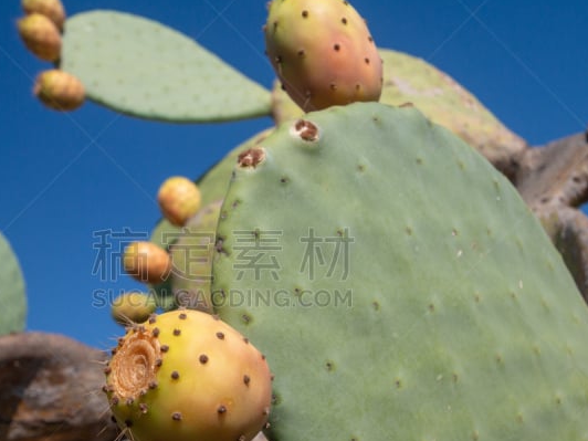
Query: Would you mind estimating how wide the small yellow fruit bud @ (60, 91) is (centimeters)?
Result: 3.6 centimetres.
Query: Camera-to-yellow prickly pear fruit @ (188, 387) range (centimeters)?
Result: 42.5 centimetres.
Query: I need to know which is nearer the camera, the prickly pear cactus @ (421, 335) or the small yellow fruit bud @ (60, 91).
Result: The prickly pear cactus.
